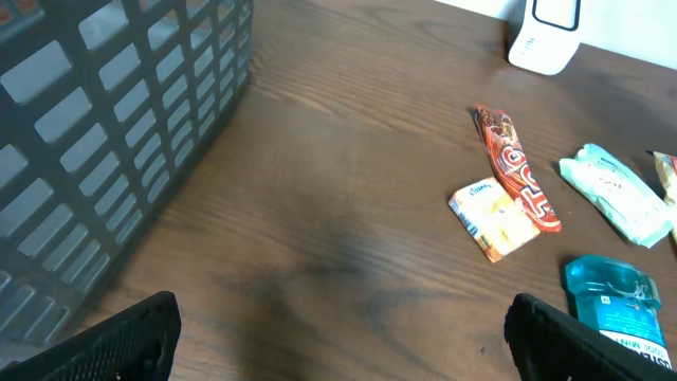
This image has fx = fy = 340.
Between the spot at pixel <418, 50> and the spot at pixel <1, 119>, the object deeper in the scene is the spot at pixel <418, 50>.
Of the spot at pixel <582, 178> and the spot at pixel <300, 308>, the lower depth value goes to the spot at pixel <300, 308>.
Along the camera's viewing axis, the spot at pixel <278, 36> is 45.7 cm out.
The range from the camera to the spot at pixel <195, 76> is 24.4 cm.
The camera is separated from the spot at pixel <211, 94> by 28.3 cm.
